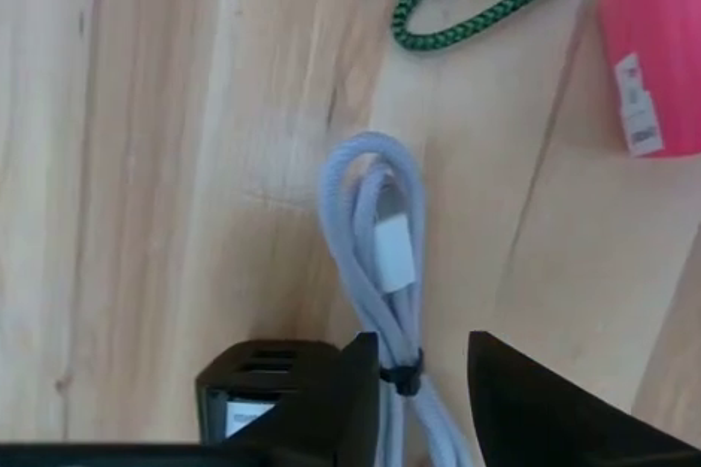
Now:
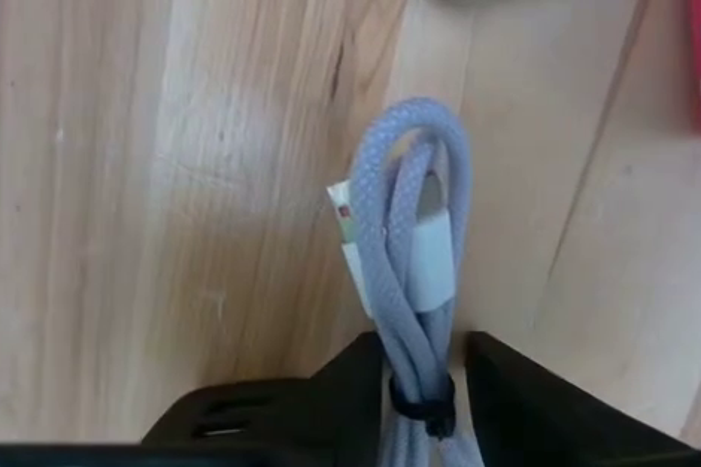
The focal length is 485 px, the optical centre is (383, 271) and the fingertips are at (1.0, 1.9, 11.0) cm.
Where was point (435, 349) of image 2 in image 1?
[402, 324]
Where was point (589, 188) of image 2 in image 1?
[538, 196]
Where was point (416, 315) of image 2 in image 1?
[383, 298]
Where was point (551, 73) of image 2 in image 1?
[501, 106]
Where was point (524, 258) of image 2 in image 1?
[486, 254]
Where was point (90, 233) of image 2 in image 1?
[150, 234]
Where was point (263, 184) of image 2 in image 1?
[276, 194]
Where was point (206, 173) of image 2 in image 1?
[235, 188]
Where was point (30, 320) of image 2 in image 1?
[106, 300]
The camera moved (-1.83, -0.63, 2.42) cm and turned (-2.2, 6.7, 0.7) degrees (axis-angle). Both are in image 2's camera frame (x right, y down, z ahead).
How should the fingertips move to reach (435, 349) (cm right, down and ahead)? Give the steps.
Same point in image 1: (402, 324)
Lens distortion: small
With the camera's turn undone = (402, 324) rotated by (2.2, -6.7, -0.7) degrees = (346, 305)
Shift in x = 346 - 435 = -89 px
Pixels from centre = 346 - 383 = -37 px
Depth = (focal length × move right - pixels from centre × move ahead) / shift = (485 × (-1.83) - (-37) × 2.42) / (-89) = (-887.55 - (-89.54)) / (-89) = -798.01 / (-89) = 9.0 cm
Right of the camera = (x - centre x) × depth / focal length = (435 - 383) × 9.0 / 485 = 1.0 cm
Down from the camera = (y - centre y) × depth / focal length = (349 - 271) × 9.0 / 485 = 1.4 cm
From the fingertips = (right, down, depth) - fingertips = (1.0, 1.4, 9.0) - (1.0, 1.9, 11.0) = (0.0, -0.5, -2.0) cm
If I closed now, would that point be between the fingertips? maybe
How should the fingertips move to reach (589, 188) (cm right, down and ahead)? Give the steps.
Same point in image 1: (538, 196)
Lens distortion: small
With the camera's turn undone = (538, 196) rotated by (2.2, -6.7, -0.7) degrees = (477, 178)
Shift in x = 477 - 589 = -112 px
Pixels from centre = 477 - 383 = 94 px
Depth = (focal length × move right - pixels from centre × move ahead) / shift = (485 × (-1.83) - 94 × 2.42) / (-112) = (-887.55 - 227.48) / (-112) = -1115.03 / (-112) = 10.0 cm
Right of the camera = (x - centre x) × depth / focal length = (589 - 383) × 10.0 / 485 = 4.2 cm
Down from the camera = (y - centre y) × depth / focal length = (188 - 271) × 10.0 / 485 = -1.7 cm
From the fingertips = (right, down, depth) - fingertips = (4.2, -1.7, 10.0) - (1.0, 1.9, 11.0) = (3.2, -3.6, -1.0) cm
If I closed now, would that point be between the fingertips? no
